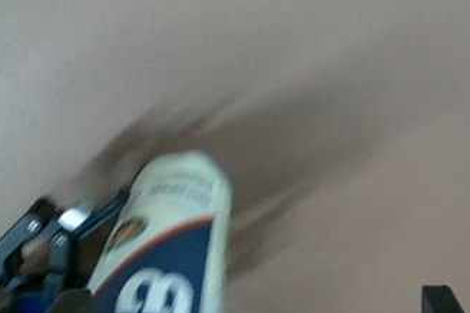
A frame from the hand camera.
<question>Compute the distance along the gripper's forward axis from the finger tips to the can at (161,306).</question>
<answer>0.081 m</answer>
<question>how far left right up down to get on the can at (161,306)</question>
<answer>left by 0.049 m, then down by 0.045 m</answer>
